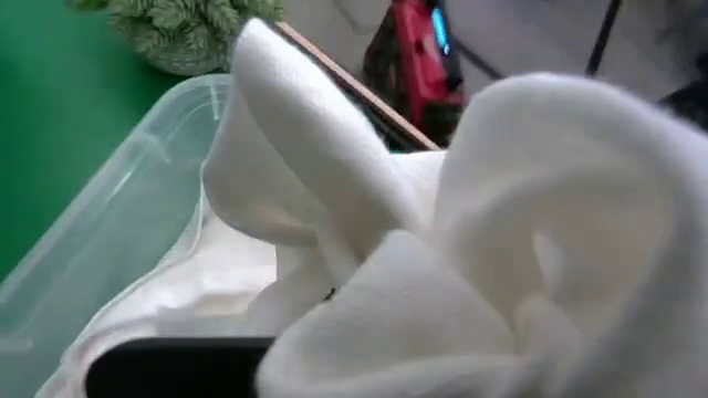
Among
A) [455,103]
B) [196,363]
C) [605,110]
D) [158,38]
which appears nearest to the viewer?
[196,363]

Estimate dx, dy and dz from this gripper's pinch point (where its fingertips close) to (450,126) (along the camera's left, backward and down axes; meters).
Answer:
(-0.265, -0.951, -0.237)

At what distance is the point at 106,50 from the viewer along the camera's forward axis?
12.12 inches

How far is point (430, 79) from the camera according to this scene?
104.4cm

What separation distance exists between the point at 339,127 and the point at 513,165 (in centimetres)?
3.6

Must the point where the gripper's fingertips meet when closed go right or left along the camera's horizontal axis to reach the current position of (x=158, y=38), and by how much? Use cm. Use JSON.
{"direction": "left", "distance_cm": 14.5}

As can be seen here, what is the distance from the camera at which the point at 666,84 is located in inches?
87.80

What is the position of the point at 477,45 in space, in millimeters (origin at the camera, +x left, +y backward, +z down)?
(-591, -1763, -765)

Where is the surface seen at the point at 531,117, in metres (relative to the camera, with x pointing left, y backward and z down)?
(-0.033, -0.067, -0.016)

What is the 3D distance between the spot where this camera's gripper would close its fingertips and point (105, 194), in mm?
264

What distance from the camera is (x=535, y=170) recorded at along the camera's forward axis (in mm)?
65

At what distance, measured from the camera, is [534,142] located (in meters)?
0.07

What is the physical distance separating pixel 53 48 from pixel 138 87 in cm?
7.0

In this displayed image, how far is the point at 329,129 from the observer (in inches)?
2.96

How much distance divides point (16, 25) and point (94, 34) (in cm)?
5.2

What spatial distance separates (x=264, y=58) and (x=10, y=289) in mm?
277

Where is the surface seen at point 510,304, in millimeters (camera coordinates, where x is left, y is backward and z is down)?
(-30, -69, 20)

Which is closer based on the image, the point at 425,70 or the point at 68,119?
the point at 68,119

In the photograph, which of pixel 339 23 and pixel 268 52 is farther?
pixel 339 23

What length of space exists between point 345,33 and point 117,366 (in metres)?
1.64

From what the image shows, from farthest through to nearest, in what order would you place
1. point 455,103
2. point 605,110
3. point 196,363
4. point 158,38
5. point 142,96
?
point 455,103 → point 142,96 → point 158,38 → point 605,110 → point 196,363

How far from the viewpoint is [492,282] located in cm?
7.0

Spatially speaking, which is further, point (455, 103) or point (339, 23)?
point (339, 23)

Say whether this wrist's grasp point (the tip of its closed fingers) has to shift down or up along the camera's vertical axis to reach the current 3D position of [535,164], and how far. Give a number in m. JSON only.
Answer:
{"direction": "up", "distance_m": 0.025}

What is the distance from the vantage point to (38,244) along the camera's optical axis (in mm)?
248

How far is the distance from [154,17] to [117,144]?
11.4cm

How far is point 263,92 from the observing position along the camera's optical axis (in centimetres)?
7.6
